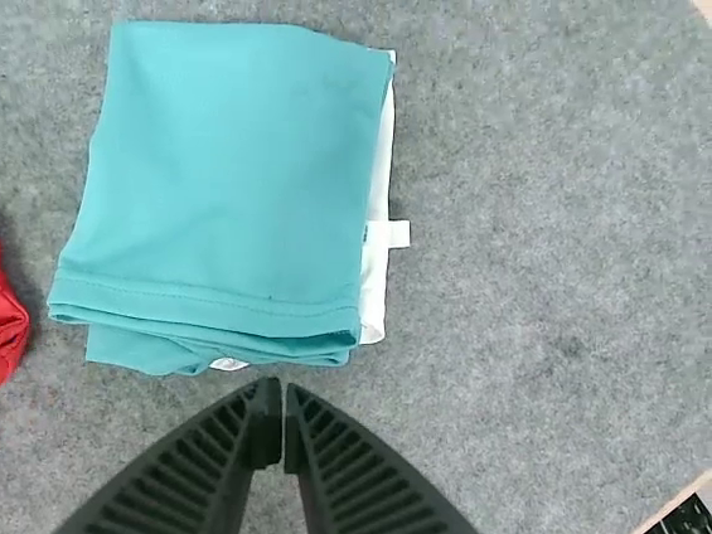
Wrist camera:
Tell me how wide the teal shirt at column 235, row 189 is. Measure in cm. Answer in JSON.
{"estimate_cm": 15.9}

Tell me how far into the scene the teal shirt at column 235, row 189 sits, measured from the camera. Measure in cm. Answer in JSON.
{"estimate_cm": 27.5}

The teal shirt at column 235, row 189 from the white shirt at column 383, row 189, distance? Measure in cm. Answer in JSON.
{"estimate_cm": 7.6}

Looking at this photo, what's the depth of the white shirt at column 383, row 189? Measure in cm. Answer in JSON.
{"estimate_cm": 29.3}

